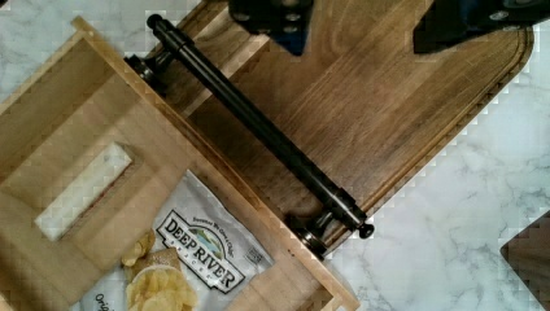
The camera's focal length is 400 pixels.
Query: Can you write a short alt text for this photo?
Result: An open wooden drawer holding a snack bag and a small whitish block, seen from above beside a brown wooden board.
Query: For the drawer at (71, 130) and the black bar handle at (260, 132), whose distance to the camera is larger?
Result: the drawer
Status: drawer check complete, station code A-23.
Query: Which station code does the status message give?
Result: The status message gives station code A-23.
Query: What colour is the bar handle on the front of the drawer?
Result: The bar handle is black.
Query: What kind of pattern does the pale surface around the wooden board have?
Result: It has a marble-like pattern of grey veins on white.
